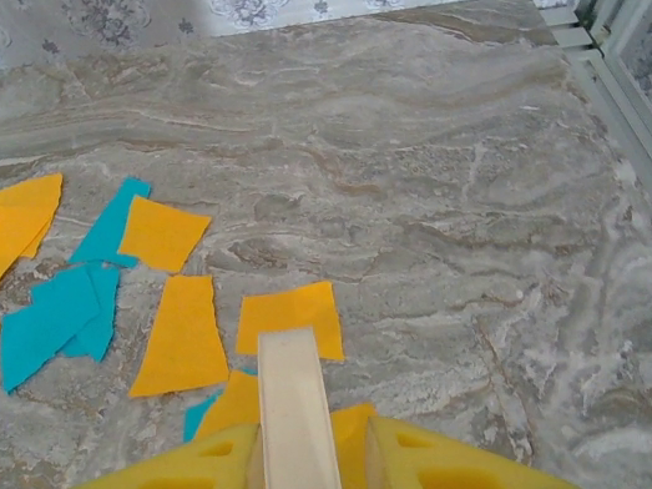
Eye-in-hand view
the paper scraps at pixel x=177, y=334 to pixel x=451, y=109 dist (cm):
25.7
pixel x=451, y=109 camera depth (cm):
37.4
the paper scraps at pixel x=177, y=334 camera range (cm):
28.7
camera-nearest of pixel x=421, y=336 and pixel x=617, y=85:
pixel x=421, y=336
pixel x=468, y=154 depth value (cm):
35.2
